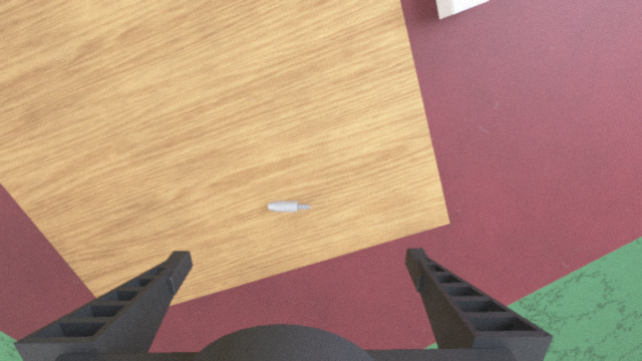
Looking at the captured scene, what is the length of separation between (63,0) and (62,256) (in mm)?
225

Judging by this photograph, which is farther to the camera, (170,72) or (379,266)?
(379,266)

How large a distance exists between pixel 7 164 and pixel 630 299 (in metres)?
1.709

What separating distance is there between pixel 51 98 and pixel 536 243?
43.3 cm

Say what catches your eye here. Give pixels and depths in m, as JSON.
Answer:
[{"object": "plug", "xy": [287, 206], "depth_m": 0.248}]

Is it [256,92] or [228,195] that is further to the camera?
[228,195]

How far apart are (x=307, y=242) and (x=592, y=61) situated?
266 millimetres

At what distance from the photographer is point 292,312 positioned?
0.307 m

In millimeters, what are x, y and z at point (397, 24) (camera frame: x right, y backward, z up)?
(54, -205, 110)

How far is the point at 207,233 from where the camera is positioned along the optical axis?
0.270m

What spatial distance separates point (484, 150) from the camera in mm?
240

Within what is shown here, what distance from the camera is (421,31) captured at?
0.681 ft

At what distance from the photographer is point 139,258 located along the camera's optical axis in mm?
280

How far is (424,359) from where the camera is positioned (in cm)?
7.9

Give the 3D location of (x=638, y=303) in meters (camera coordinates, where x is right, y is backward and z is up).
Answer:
(1.192, -1.088, -0.461)

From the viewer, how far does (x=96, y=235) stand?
0.889 feet

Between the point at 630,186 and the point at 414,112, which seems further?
the point at 630,186

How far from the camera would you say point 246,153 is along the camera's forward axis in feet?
0.791
